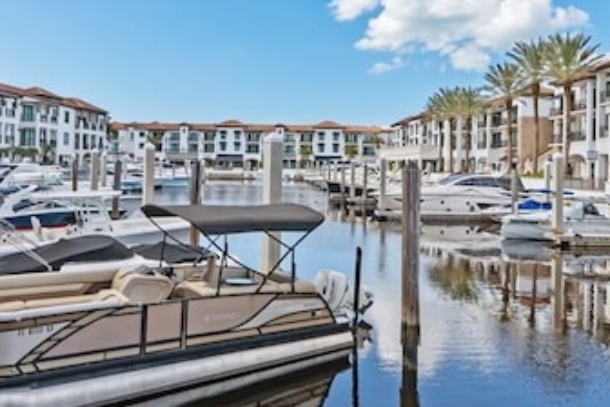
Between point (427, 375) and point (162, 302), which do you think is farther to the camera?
point (427, 375)

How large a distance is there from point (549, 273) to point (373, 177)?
102 feet

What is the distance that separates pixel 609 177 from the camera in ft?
130

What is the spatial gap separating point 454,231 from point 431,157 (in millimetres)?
44293

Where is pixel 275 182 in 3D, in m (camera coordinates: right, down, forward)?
(-0.63, -0.46, 13.12)

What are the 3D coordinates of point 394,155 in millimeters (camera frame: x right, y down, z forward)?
(10829, -5898, 75177)

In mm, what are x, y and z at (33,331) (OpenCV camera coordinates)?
(-3144, 1468, 7363)

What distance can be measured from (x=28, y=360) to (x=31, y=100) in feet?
236

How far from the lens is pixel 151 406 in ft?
26.6

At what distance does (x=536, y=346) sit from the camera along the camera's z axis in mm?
11524

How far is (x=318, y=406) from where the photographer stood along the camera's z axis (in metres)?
8.68

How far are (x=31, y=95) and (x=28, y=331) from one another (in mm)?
74086

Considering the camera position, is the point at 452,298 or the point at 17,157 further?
the point at 17,157

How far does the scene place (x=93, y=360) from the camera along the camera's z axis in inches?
306

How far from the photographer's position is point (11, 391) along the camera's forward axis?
23.6 feet

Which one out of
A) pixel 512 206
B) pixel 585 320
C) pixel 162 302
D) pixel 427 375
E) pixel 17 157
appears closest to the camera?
pixel 162 302

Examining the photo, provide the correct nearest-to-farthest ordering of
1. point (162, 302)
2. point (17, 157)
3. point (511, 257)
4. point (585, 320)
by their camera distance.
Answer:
1. point (162, 302)
2. point (585, 320)
3. point (511, 257)
4. point (17, 157)

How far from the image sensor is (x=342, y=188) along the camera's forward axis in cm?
4523

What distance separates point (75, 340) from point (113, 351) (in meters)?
0.51

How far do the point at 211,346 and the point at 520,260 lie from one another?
14974mm

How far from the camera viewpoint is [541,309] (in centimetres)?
1441

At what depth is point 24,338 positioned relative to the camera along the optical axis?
24.0 feet

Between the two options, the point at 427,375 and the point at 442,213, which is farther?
the point at 442,213
